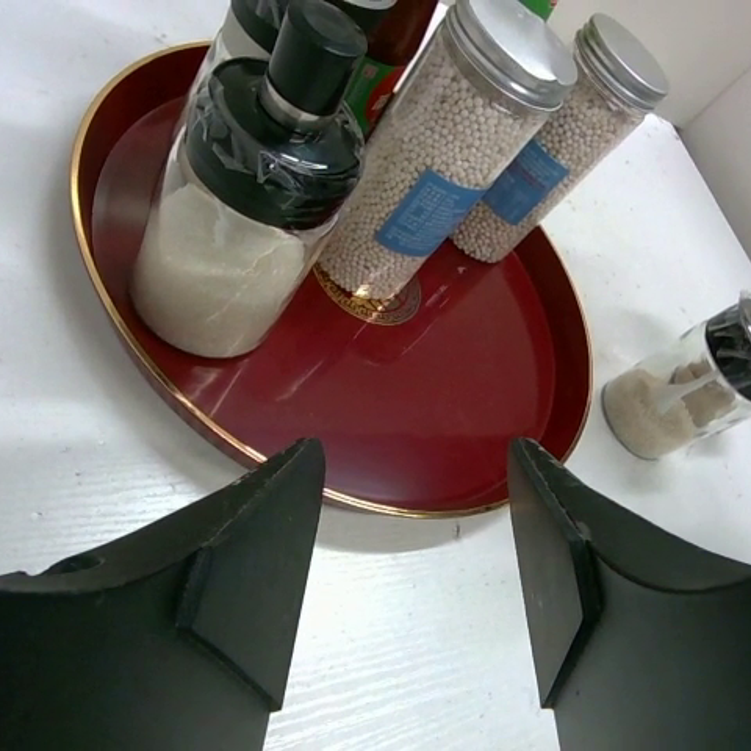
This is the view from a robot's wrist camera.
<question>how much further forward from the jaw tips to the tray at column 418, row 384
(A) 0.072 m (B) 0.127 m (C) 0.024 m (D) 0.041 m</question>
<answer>(B) 0.127 m</answer>
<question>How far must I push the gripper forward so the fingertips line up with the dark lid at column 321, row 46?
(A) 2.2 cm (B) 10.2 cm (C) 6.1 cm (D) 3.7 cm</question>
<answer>(B) 10.2 cm</answer>
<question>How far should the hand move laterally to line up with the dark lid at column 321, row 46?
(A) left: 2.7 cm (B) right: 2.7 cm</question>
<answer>(A) left: 2.7 cm</answer>
